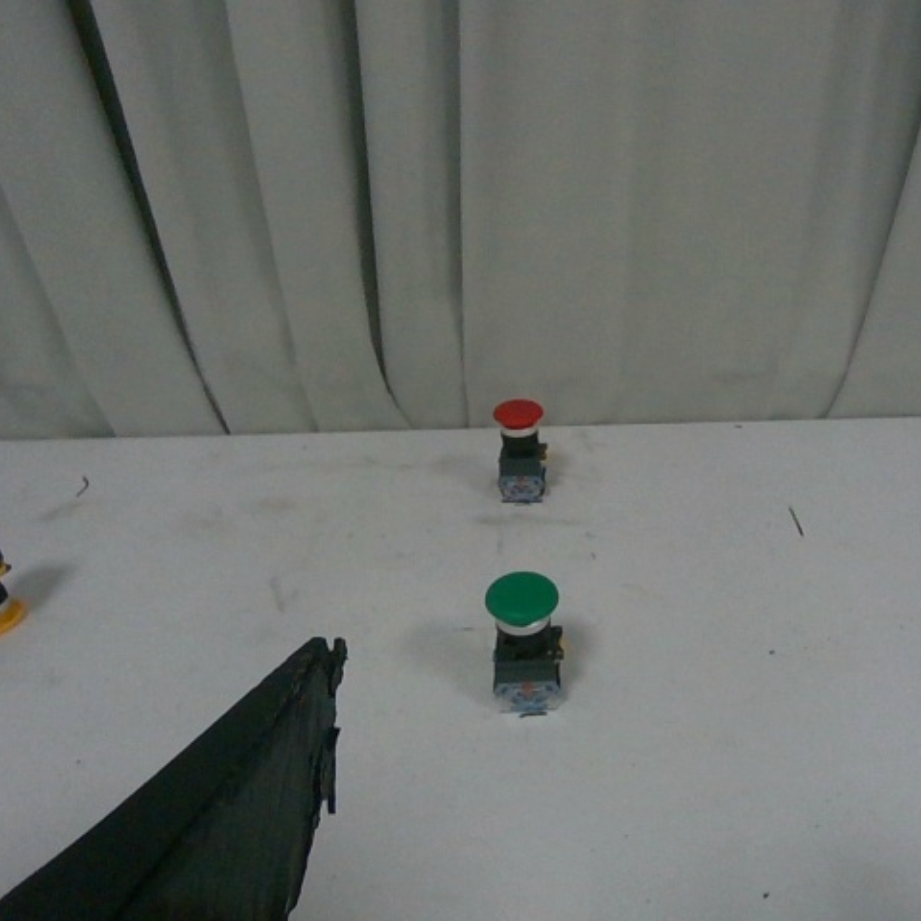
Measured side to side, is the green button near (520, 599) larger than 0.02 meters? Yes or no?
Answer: Yes.
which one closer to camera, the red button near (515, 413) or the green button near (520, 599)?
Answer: green button
